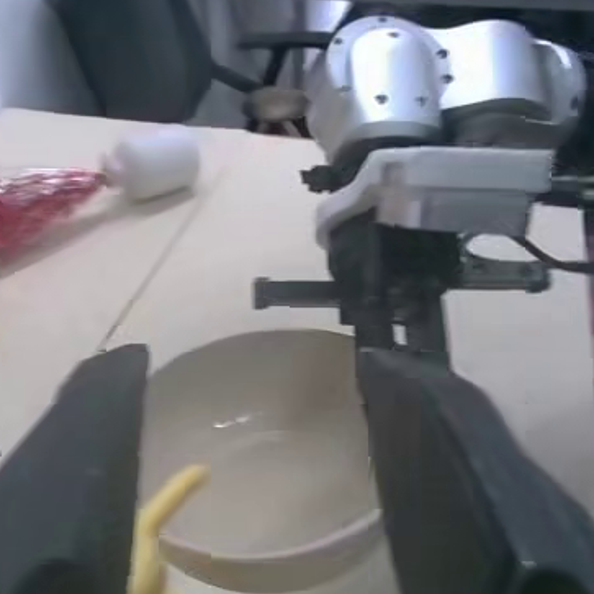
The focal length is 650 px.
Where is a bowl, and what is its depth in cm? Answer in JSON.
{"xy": [261, 406], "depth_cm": 28.0}
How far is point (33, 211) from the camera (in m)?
0.60
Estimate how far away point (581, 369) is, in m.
0.51
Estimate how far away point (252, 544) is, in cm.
25.5
